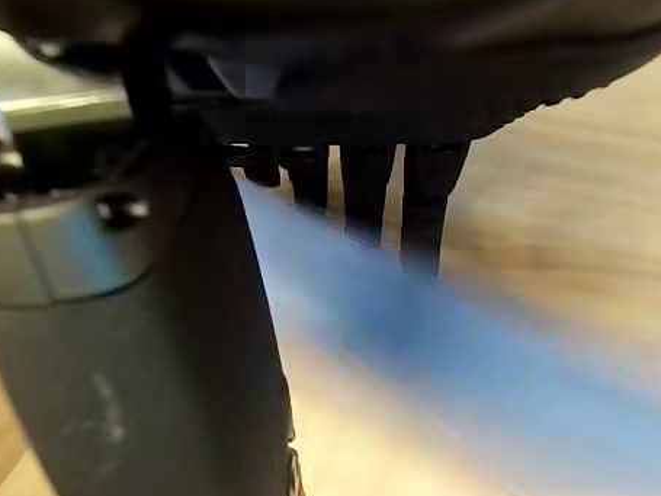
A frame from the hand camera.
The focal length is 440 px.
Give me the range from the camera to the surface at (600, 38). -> 5.0 cm
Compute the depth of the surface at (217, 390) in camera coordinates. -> 6.0 cm
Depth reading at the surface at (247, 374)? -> 6.6 cm
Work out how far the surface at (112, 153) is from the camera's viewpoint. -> 5.2 cm
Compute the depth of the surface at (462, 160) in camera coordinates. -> 12.3 cm
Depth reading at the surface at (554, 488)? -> 21.9 cm
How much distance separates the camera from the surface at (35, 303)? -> 4.9 cm
